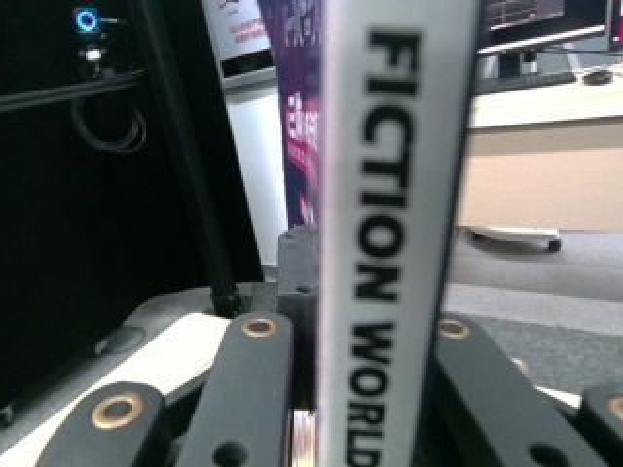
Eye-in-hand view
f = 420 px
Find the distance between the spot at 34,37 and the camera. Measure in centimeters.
Around 128.0 cm
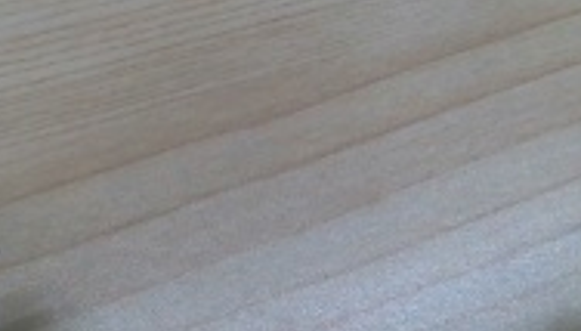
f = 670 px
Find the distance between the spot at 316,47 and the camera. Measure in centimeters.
Around 12.8 cm
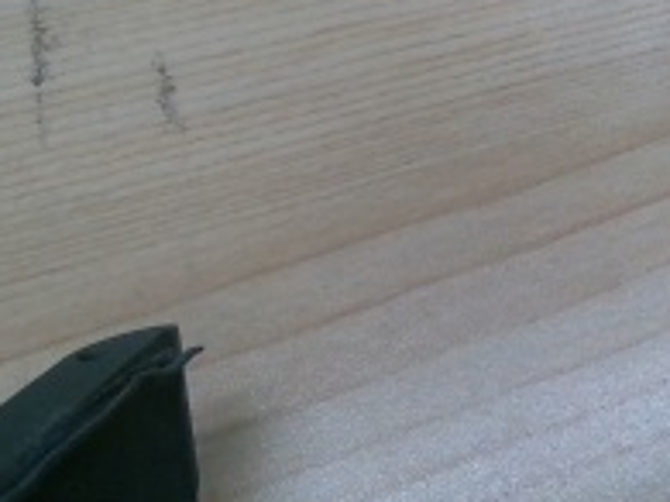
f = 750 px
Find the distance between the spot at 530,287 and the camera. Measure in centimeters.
Around 10.8 cm
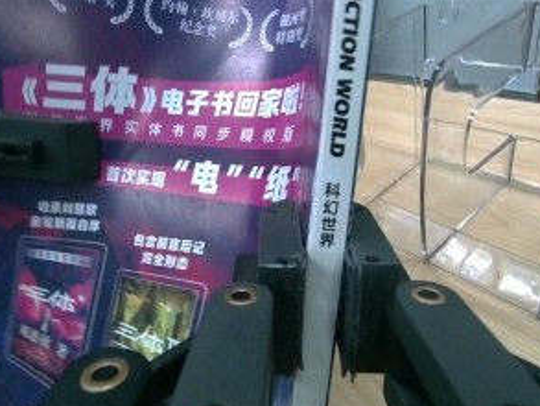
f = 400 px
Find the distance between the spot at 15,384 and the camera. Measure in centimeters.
Around 17.8 cm
